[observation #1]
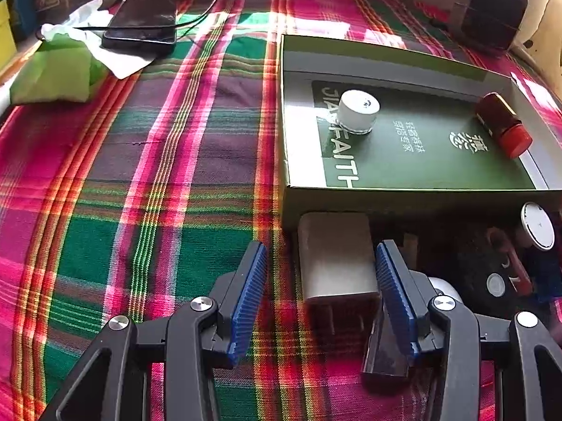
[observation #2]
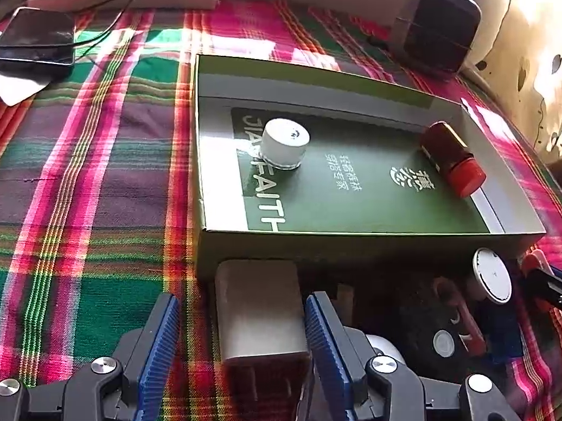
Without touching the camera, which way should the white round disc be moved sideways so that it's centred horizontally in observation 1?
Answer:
Left
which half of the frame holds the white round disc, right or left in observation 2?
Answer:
Right
